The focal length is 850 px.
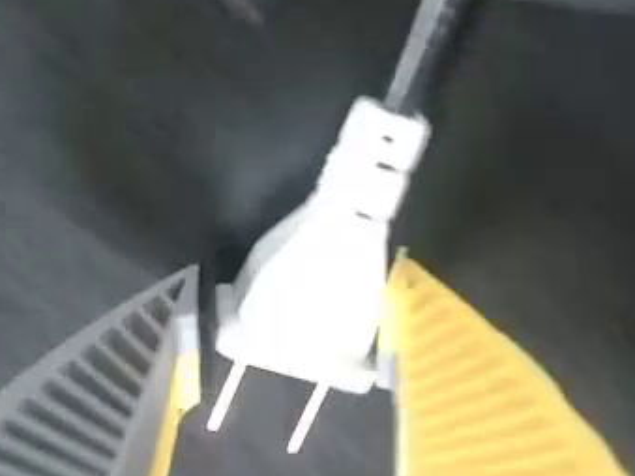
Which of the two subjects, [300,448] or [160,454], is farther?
[300,448]

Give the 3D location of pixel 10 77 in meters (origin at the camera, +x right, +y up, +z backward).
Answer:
(-0.037, 0.019, -0.098)

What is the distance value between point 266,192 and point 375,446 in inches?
1.88

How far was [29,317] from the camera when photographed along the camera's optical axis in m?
0.116

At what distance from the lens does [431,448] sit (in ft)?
0.301

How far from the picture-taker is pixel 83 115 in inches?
3.99

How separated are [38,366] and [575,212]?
0.232ft

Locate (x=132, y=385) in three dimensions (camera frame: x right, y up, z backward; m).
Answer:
(-0.022, -0.017, -0.102)

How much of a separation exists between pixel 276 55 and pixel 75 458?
5.0 cm

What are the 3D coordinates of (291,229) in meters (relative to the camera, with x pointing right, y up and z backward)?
(-0.003, 0.001, -0.106)

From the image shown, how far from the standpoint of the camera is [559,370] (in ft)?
0.424

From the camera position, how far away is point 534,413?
9.7 centimetres

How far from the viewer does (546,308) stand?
123 mm

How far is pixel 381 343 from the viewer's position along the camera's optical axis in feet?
0.372

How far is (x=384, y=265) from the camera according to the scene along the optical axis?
0.360 ft

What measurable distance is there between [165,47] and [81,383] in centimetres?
4.1

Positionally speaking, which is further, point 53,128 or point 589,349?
point 589,349

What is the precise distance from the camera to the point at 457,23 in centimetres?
9.9

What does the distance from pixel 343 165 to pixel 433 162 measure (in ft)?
0.042
